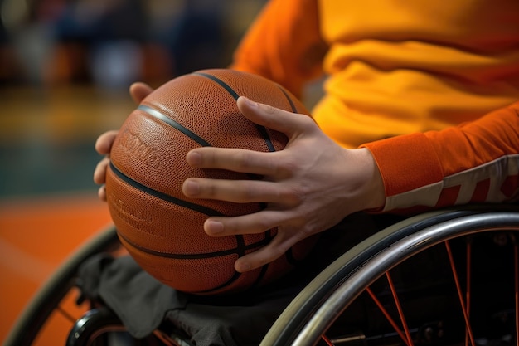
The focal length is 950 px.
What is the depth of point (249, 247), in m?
1.016
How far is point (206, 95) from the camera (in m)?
1.045
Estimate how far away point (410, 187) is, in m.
1.034
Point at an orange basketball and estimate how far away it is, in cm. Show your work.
Position in the image: (167, 170)
Endpoints: (186, 291), (201, 70)
Apparent size = √((201 − 186)² + (291 − 70)²) = 222 px
True size ≈ 23.8 cm
Distance from the camera = focal length × true size / apparent size = 950 × 23.8 / 222 = 101.8 cm
